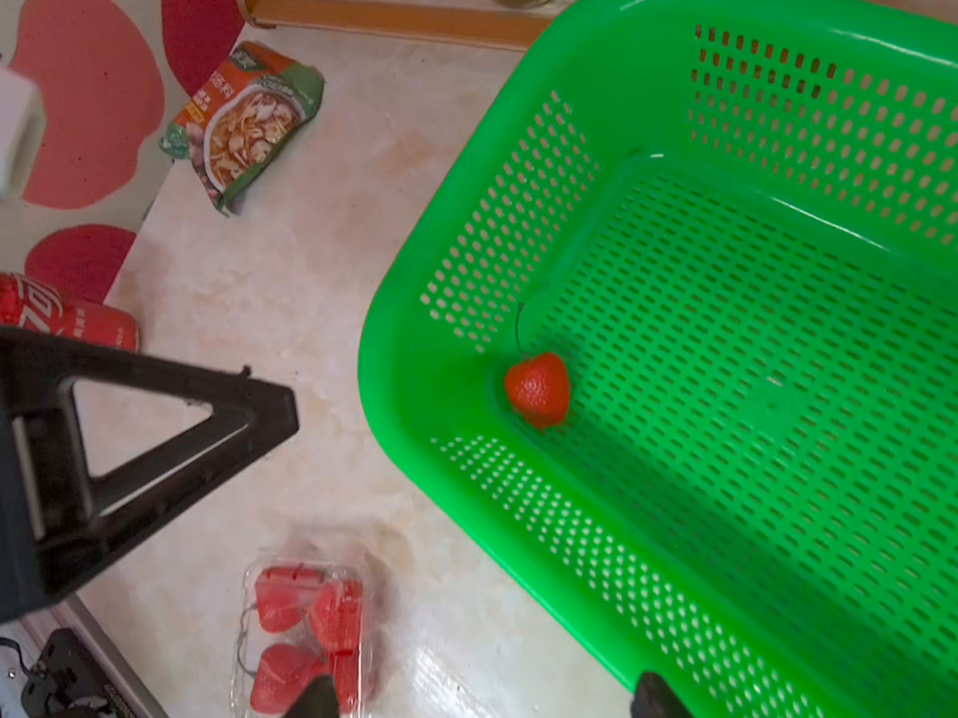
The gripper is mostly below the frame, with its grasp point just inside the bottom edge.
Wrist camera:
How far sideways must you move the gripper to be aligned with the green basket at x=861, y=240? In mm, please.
209 right
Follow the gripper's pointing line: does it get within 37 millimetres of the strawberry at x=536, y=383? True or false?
False.
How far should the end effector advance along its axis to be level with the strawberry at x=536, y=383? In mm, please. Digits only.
229
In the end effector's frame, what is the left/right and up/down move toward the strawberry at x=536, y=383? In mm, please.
35 right, 41 down
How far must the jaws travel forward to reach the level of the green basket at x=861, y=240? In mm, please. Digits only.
239
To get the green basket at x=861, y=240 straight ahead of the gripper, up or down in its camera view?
up
